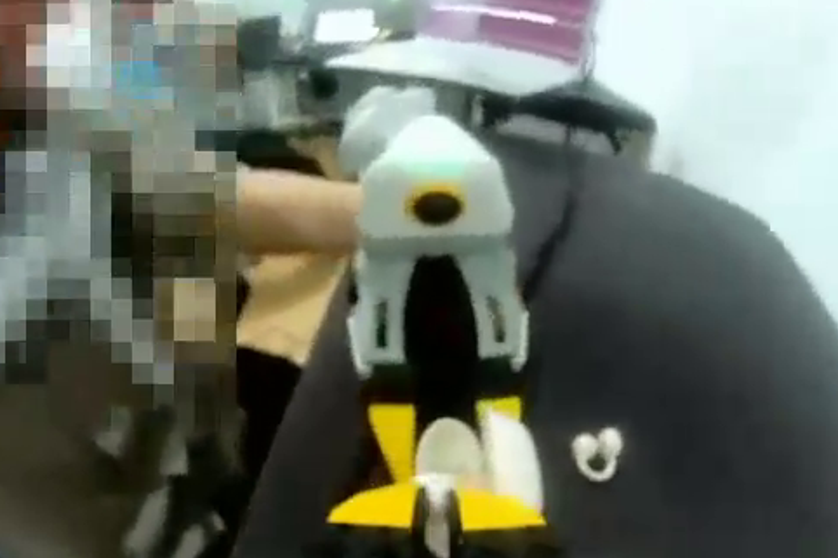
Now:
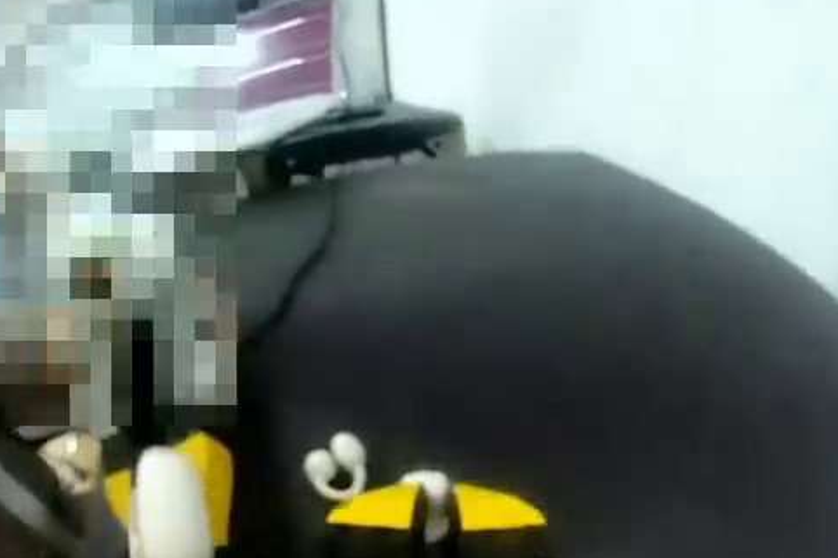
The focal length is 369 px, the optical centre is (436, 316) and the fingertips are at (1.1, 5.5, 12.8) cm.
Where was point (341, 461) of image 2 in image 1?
[604, 449]
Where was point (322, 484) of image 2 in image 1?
[583, 464]
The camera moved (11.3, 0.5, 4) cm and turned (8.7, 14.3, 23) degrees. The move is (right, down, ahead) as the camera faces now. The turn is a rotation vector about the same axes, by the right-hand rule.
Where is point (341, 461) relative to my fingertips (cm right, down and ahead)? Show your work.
Same point in image 1: (604, 449)
Lens distortion: too large to triangulate
Estimated depth ≈ 14.4 cm
Right of the camera ≈ -4.0 cm
Down from the camera ≈ 6.1 cm
Offset = (right, down, depth) - fingertips = (-4.0, 6.1, 14.4) - (1.1, 5.5, 12.8) = (-5.1, 0.6, 1.6) cm
Between the fingers? no
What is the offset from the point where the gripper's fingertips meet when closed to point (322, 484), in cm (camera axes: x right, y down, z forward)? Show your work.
Same point in image 1: (583, 464)
Lens distortion: too large to triangulate
Estimated depth ≈ 14.1 cm
Right of the camera ≈ -4.9 cm
Down from the camera ≈ 7.2 cm
Offset = (right, down, depth) - fingertips = (-4.9, 7.2, 14.1) - (1.1, 5.5, 12.8) = (-6.0, 1.7, 1.3) cm
Between the fingers? no
